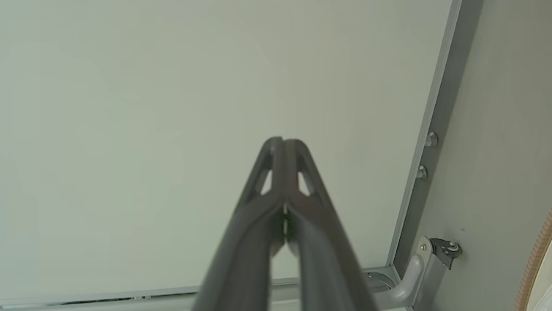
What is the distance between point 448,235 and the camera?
873 mm

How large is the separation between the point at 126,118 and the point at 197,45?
204 millimetres

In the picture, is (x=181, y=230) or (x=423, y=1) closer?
(x=423, y=1)

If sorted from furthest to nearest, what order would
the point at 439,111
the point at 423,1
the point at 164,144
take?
the point at 439,111, the point at 164,144, the point at 423,1

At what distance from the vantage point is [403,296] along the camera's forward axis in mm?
916

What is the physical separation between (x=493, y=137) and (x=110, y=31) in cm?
74.7

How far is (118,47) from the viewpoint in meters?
0.629

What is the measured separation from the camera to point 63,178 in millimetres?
752

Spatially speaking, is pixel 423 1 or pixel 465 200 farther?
pixel 465 200

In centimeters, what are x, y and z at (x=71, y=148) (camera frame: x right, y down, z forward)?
(-41.5, -1.4, 71.7)

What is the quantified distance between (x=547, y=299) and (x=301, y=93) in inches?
20.04

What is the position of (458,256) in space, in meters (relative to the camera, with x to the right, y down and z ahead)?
(0.423, 0.235, 0.837)

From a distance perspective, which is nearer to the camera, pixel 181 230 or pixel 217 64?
pixel 217 64

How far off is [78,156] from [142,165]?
0.419 feet

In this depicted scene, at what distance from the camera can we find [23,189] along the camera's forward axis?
2.474 feet

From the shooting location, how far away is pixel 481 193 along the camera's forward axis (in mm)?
748

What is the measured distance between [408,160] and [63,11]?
76.5 cm

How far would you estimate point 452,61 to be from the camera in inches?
30.59

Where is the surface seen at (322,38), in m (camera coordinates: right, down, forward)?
(0.086, -0.222, 0.673)

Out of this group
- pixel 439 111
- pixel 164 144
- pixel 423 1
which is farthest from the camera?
pixel 439 111

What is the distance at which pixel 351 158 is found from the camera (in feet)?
2.732

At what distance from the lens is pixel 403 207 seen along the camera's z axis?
939 mm

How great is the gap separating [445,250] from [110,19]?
0.862m
